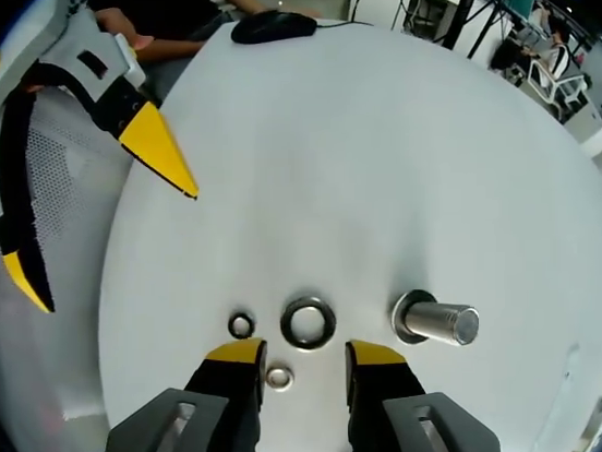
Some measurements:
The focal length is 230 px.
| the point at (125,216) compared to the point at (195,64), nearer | The point at (125,216) |
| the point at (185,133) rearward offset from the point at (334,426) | 6.7 centimeters |
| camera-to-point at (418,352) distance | 13.0 centimeters |
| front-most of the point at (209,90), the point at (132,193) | The point at (132,193) |
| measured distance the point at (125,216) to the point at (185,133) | 9.3 centimeters |
